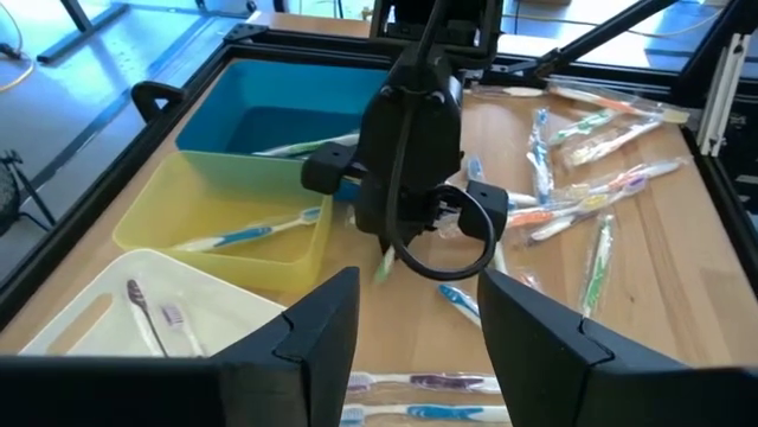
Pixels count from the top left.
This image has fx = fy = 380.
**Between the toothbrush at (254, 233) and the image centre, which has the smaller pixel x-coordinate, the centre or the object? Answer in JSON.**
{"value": "the object"}

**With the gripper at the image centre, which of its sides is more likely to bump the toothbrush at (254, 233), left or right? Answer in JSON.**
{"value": "left"}

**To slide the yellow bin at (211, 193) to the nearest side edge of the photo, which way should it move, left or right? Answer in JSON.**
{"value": "left"}

